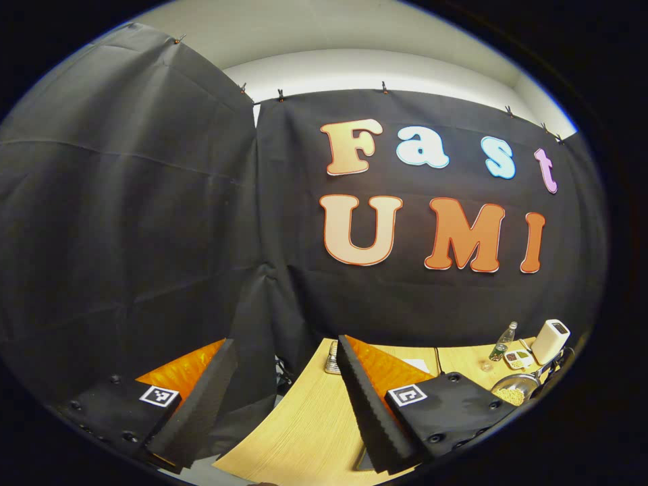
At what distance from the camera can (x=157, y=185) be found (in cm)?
41.1

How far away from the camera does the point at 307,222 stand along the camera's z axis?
91.4 centimetres

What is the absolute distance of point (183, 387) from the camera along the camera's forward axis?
2.52 inches

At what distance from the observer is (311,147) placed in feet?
2.851

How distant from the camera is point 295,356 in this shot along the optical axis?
3.395 ft

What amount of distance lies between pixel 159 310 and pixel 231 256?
34.1cm

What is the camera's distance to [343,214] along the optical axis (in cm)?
85.7

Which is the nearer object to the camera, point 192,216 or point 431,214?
point 192,216

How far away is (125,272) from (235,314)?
1.505 ft

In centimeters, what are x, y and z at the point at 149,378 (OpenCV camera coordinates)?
(-8.4, 8.0, 6.1)

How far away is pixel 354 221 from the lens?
848mm

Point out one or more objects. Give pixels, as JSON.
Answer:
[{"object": "pot", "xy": [517, 391]}]

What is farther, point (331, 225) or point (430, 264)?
point (331, 225)

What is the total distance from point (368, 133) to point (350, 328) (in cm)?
96.6

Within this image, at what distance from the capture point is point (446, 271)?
2.467 ft

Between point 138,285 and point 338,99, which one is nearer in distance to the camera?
point 138,285

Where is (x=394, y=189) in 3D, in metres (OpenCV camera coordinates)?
(0.283, -0.235, 0.795)

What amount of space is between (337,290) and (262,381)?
633 mm
